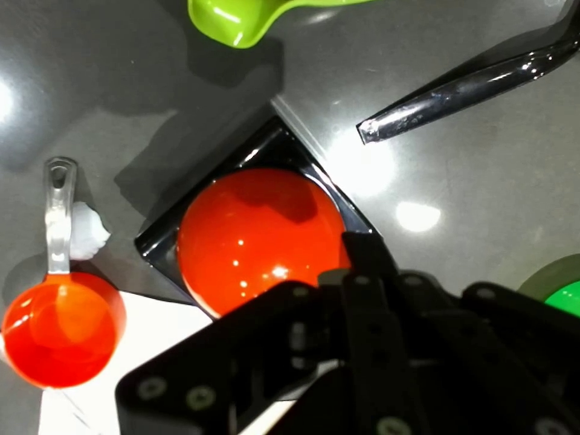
Between the surface at (574, 44) and the surface at (183, 352), the more distant from the lens is the surface at (574, 44).
Checking the surface at (27, 57) against the surface at (28, 313), the farther from the camera turns out to be the surface at (28, 313).
Relative to the camera, the surface at (181, 333) is deeper than the surface at (112, 317) by 5.0 cm.
